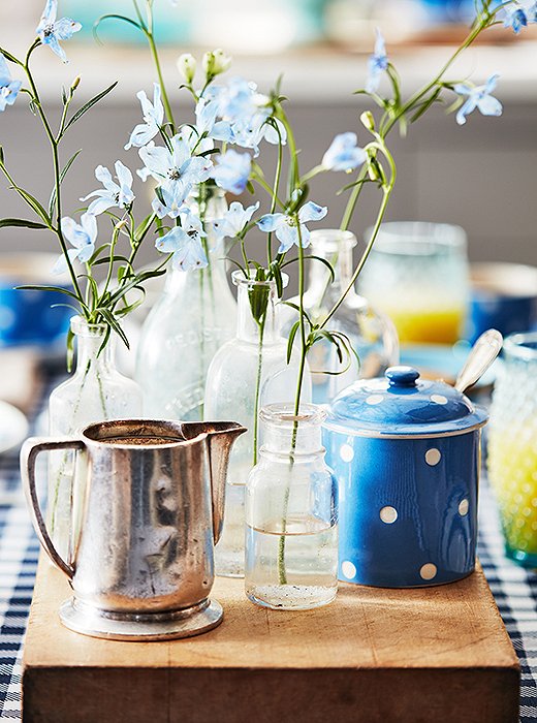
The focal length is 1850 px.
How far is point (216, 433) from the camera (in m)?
0.853
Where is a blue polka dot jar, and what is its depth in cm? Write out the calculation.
Pixel: (406, 480)
Edges: (400, 367), (410, 586)
Size in the image = √((410 - 400)² + (586 - 367)²) = 219 px
True size ≈ 10.7 cm
Distance from the camera = focal length · true size / size in the image = 1850 · 10.7 / 219 = 90.4 cm
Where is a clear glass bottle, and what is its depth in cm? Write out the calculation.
Pixel: (244, 401)
Edges: (227, 574), (262, 281)
Size in the image = √((262 - 227)² + (574 - 281)²) = 295 px
True size ≈ 14.6 cm
Distance from the camera = focal length · true size / size in the image = 1850 · 14.6 / 295 = 91.6 cm
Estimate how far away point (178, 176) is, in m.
0.843
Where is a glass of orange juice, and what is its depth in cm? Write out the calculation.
Pixel: (419, 280)
Edges: (401, 222), (440, 343)
Size in the image = √((440 - 401)² + (343 - 222)²) = 127 px
True size ≈ 10.0 cm
Distance from the camera = focal length · true size / size in the image = 1850 · 10.0 / 127 = 145.7 cm
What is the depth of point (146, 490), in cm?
82.5
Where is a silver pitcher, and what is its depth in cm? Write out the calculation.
Pixel: (140, 525)
Edges: (132, 638), (147, 419)
Size in the image = √((147 - 132)² + (638 - 419)²) = 220 px
True size ≈ 9.9 cm
Distance from the camera = focal length · true size / size in the image = 1850 · 9.9 / 220 = 83.2 cm
